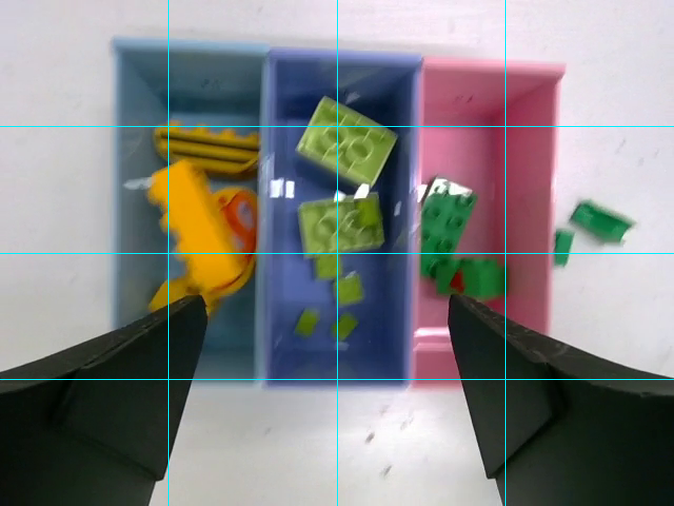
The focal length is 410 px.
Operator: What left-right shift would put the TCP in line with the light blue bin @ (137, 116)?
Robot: Left: 0.101 m.
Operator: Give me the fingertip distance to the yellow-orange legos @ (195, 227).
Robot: 0.093 m.
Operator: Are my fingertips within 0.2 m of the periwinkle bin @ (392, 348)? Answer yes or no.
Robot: Yes.
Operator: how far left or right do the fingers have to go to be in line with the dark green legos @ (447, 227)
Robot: Right: 0.076 m.
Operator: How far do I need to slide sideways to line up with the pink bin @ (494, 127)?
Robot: Right: 0.110 m.
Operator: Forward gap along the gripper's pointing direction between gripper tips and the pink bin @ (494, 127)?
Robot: 0.159 m.
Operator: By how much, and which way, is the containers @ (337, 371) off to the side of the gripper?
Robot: Right: 0.005 m.
